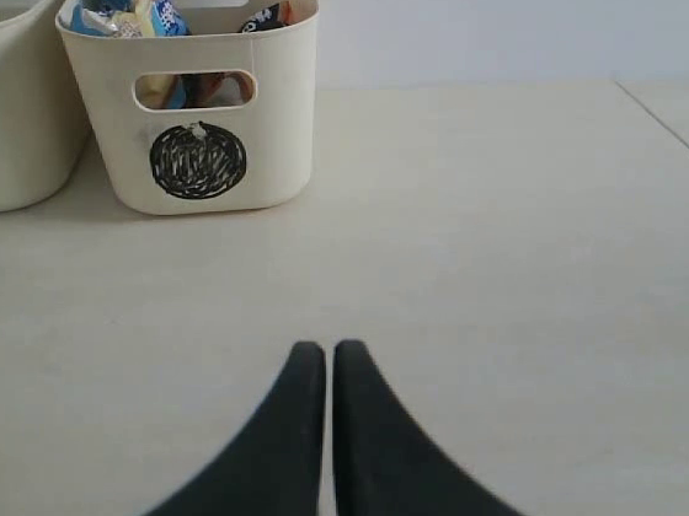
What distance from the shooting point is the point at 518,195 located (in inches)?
19.32

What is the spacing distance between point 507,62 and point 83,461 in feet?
1.838

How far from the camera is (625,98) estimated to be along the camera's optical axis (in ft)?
2.100

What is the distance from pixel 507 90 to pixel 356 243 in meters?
0.327

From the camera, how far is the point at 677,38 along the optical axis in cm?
64.8

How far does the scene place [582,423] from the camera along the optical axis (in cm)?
32.2

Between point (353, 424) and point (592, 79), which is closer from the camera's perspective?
point (353, 424)

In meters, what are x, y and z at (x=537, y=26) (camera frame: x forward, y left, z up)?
(0.630, -0.202, 0.244)

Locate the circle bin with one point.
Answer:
(199, 101)

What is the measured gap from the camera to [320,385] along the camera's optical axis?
9.9 cm

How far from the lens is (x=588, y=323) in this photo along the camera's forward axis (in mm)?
378

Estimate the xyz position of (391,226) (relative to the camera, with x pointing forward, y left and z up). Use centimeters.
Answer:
(45.7, -3.6, 2.4)

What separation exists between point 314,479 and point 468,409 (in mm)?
266

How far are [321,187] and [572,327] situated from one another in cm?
22.4

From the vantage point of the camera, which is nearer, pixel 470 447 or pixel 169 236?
pixel 470 447

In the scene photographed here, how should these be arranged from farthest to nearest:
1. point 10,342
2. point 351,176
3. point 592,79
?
point 592,79 → point 351,176 → point 10,342

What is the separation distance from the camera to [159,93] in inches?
17.76

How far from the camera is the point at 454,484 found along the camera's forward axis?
0.072m
